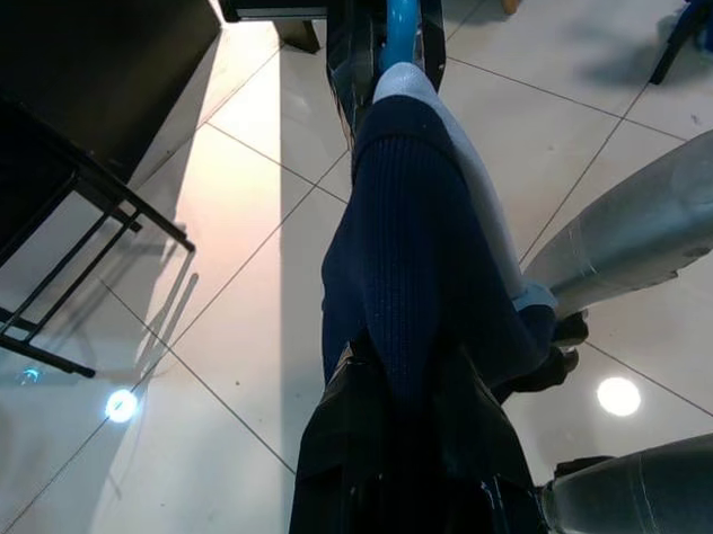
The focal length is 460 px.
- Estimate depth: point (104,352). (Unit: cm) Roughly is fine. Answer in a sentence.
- Point (104,352) is at a depth of 101 centimetres.
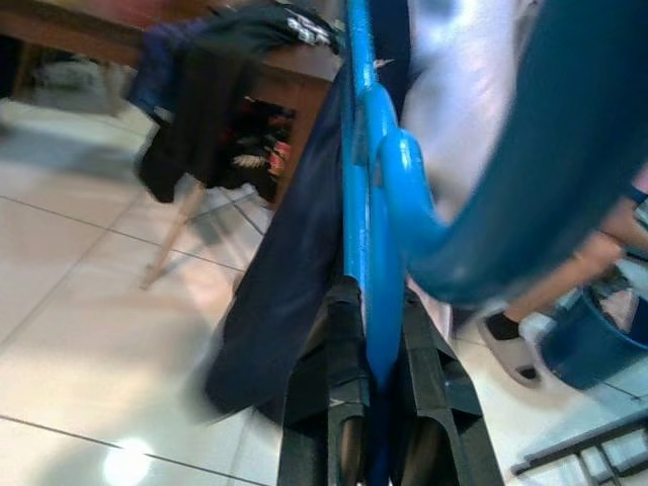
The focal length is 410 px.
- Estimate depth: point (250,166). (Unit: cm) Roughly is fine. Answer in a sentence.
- Point (250,166) is at a depth of 85 centimetres.
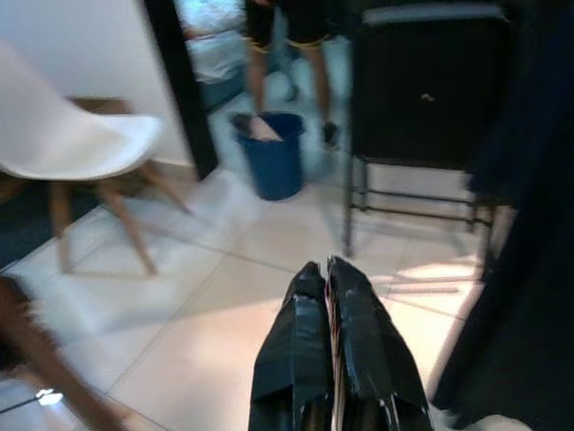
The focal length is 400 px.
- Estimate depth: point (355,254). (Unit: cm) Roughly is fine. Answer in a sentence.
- Point (355,254) is at a depth of 115 centimetres.
